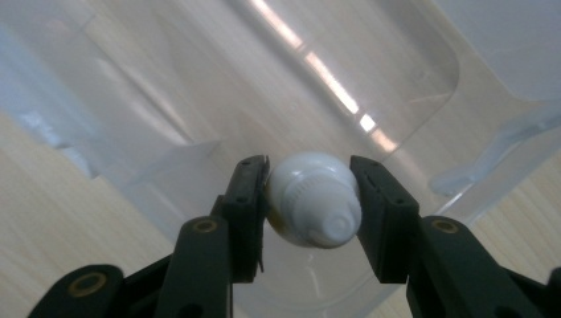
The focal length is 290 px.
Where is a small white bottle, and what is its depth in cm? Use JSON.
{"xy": [312, 199], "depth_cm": 7.7}
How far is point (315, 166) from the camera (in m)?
0.089
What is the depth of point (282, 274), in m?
0.220
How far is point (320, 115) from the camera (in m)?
0.203
